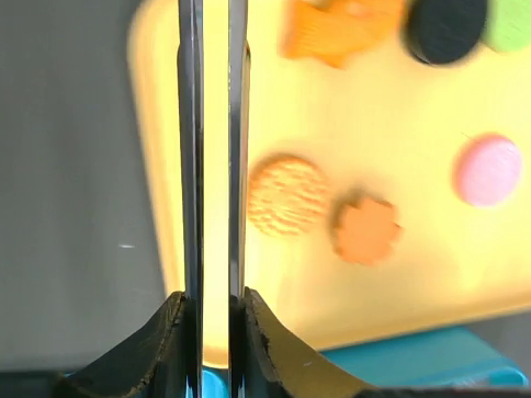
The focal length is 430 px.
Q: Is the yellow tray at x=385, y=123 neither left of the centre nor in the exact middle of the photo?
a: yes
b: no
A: a
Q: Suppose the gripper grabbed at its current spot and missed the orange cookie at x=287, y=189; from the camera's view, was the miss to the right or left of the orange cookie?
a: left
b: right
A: a
